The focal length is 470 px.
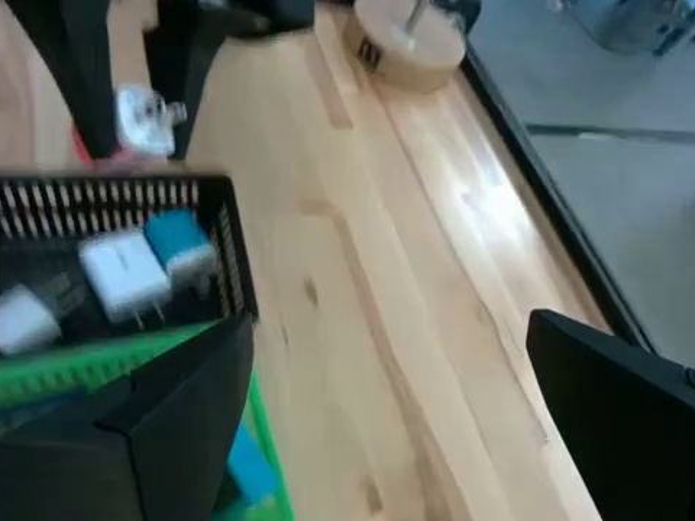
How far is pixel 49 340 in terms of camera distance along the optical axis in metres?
0.27

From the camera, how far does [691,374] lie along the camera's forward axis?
0.07 m

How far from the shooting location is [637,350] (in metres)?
0.08

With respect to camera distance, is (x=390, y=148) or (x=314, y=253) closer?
(x=314, y=253)

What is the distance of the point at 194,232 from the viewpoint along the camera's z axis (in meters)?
0.31

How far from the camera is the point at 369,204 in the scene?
417 millimetres

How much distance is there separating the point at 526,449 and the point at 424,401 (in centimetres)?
8.5

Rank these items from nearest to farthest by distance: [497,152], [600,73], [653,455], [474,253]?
1. [653,455]
2. [474,253]
3. [497,152]
4. [600,73]

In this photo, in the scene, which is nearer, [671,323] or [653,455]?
[653,455]

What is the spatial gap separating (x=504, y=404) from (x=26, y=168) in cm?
38.4

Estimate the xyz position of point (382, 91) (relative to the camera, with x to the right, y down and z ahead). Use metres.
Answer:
(0.038, -0.182, 0.507)

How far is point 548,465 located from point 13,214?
1.288 ft

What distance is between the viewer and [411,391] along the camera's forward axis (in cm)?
33.8

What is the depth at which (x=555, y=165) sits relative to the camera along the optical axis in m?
2.03

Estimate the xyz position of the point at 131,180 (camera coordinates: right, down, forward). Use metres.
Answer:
(-0.133, -0.050, 0.294)

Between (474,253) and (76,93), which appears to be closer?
(76,93)

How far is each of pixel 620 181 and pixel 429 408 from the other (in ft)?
7.28

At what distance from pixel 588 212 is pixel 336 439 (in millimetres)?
1950

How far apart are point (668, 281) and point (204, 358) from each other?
7.331ft

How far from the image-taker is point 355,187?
422 mm

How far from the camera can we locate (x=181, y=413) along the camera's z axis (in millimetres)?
72

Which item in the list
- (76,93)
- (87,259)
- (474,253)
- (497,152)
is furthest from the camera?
(497,152)

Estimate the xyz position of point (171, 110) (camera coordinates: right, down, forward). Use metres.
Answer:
(-0.083, -0.071, 0.225)
